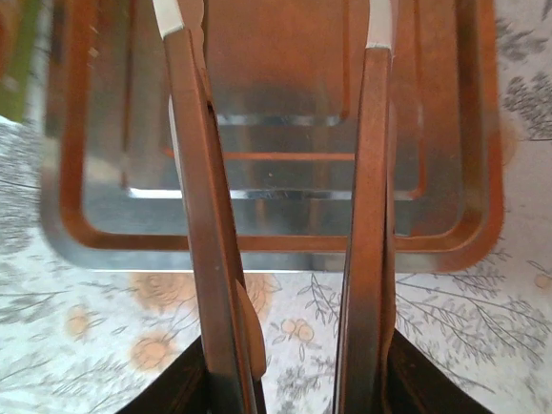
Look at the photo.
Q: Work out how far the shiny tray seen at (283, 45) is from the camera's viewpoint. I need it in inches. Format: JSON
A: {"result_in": 8.8}
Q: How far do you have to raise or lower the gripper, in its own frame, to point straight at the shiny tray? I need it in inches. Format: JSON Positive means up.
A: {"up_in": 2.5}
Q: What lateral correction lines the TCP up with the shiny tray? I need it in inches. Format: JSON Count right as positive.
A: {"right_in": -0.3}
